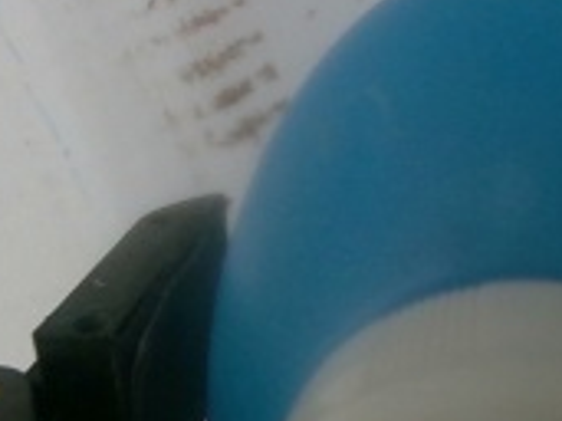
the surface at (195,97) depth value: 22.7 centimetres
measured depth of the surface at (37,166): 24.9 centimetres
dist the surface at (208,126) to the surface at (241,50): 2.6 centimetres
